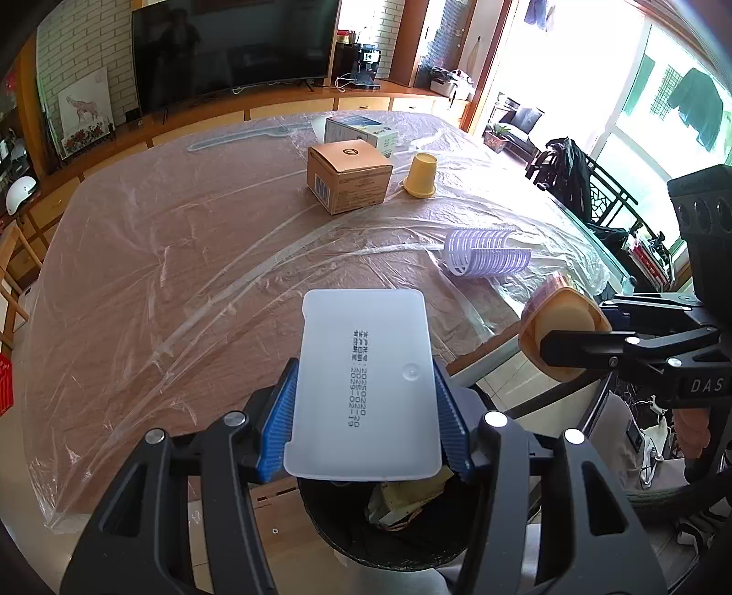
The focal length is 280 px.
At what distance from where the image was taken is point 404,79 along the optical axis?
1864 mm

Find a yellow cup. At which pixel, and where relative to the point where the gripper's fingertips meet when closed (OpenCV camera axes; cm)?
(421,176), offset (6.0, -16.0, 13.0)

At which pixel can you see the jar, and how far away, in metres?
(562, 311), 0.106 metres

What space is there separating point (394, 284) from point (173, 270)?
0.172m

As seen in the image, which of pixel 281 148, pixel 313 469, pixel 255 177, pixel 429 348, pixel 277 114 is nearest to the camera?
pixel 313 469

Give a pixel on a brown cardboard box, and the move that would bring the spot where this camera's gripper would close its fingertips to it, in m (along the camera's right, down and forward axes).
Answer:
(349,176), offset (-0.010, -0.135, 0.081)

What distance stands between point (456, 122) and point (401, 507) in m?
2.821

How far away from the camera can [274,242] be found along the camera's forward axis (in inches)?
8.35

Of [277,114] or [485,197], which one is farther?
[277,114]

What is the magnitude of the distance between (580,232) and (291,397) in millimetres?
452

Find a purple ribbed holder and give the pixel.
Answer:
(484, 252)

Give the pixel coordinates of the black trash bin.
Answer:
(389, 544)

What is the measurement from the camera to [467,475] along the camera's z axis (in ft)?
0.204

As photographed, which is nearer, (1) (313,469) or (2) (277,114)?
(1) (313,469)

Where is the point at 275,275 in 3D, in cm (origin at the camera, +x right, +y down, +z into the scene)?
(-6.2, -1.8, 19.4)

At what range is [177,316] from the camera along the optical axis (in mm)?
162

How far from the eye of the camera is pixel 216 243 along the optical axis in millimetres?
204

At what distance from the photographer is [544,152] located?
52.31 inches

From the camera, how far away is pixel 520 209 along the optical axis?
1.025 ft

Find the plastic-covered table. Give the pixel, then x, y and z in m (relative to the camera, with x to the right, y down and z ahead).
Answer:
[182,256], at (-0.144, -0.036, 0.191)

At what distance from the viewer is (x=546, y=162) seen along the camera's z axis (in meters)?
1.393

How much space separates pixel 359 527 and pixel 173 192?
44.6 centimetres

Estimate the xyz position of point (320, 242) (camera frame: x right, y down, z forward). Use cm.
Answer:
(-3.3, -4.6, 21.9)
